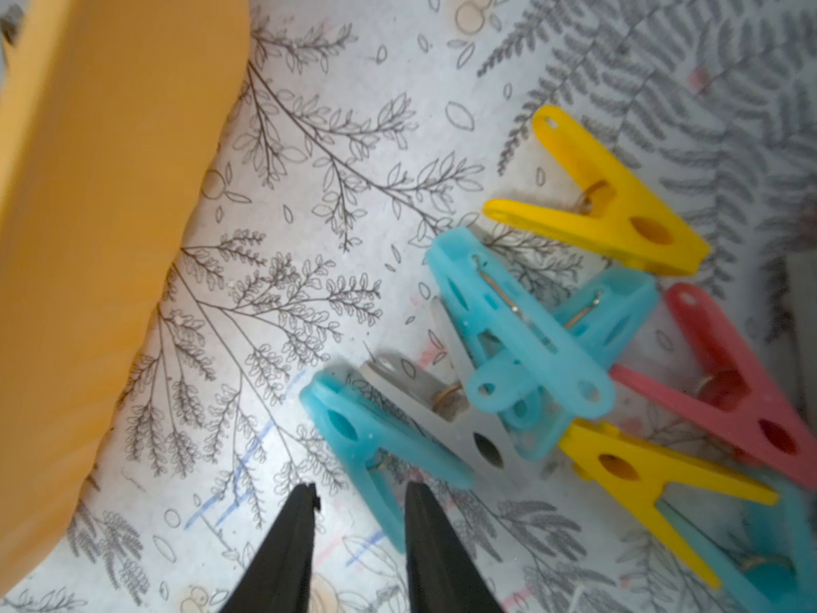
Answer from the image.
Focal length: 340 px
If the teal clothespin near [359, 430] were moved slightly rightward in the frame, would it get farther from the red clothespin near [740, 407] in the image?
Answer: No
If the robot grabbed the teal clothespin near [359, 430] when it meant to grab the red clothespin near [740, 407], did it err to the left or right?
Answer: Left
